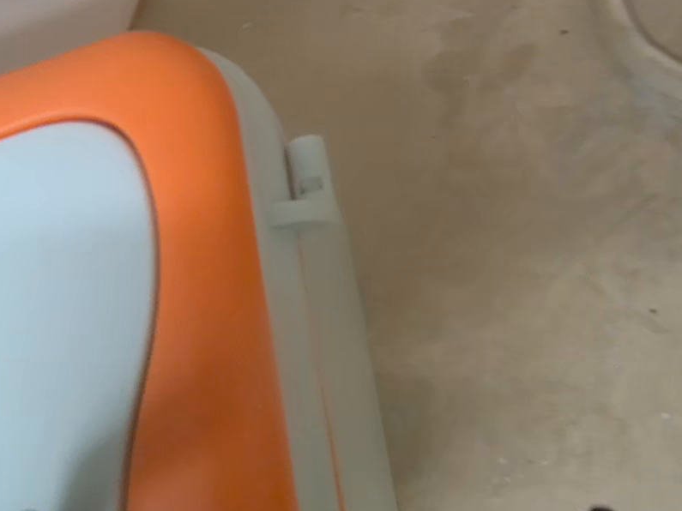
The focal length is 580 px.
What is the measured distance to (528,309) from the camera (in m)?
0.24

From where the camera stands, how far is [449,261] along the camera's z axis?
24.9cm

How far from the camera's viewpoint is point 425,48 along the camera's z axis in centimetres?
26.0

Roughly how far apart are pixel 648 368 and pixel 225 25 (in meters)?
0.23

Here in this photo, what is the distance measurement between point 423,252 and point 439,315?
0.084ft

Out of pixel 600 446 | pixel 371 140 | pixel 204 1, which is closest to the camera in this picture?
pixel 600 446

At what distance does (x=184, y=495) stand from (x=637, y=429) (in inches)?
7.68

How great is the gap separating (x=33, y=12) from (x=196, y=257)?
0.17 m

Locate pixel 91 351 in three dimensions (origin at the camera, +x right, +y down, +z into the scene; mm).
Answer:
(-46, 16, 104)

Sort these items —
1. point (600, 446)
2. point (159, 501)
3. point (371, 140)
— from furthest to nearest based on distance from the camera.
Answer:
point (371, 140) → point (600, 446) → point (159, 501)

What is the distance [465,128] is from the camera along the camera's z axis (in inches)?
10.00

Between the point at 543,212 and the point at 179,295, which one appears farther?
the point at 543,212

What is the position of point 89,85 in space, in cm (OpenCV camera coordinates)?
(-5.1, -3.2, 11.2)

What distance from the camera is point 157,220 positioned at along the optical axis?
0.11 meters

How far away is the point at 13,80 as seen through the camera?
118mm

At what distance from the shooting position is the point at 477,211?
25.0cm

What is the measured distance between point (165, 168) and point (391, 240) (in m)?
0.16

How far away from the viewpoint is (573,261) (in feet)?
0.79

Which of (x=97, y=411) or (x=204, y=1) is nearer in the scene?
(x=97, y=411)

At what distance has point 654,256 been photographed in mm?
237

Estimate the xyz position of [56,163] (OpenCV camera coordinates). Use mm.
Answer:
(-57, -17, 111)

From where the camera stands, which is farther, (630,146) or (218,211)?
(630,146)

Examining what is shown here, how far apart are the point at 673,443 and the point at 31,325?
22.7 cm
